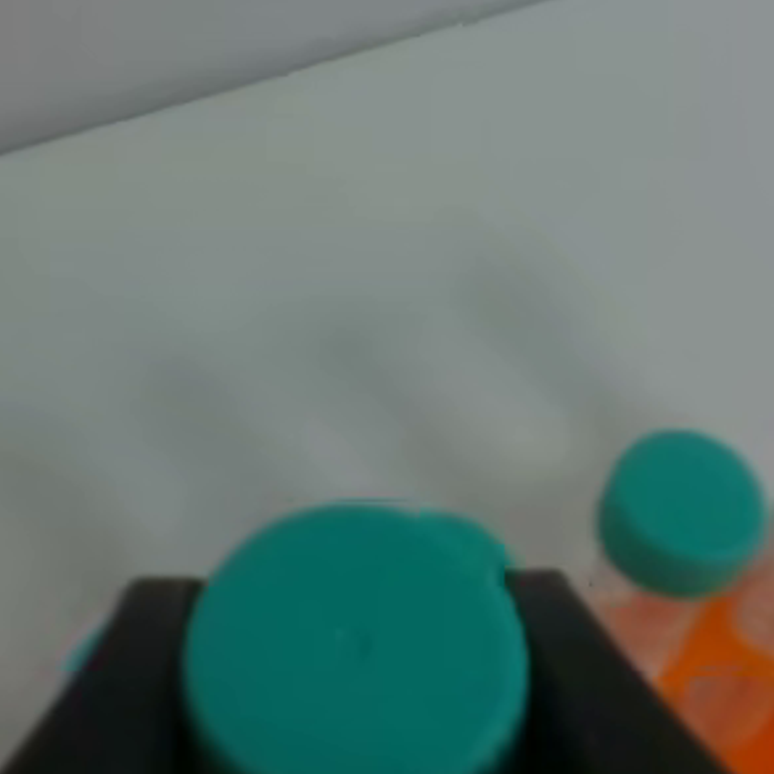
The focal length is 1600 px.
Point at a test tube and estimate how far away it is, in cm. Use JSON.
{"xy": [355, 674], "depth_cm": 9.2}
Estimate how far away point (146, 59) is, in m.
0.43
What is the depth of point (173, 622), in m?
0.10
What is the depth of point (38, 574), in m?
0.34
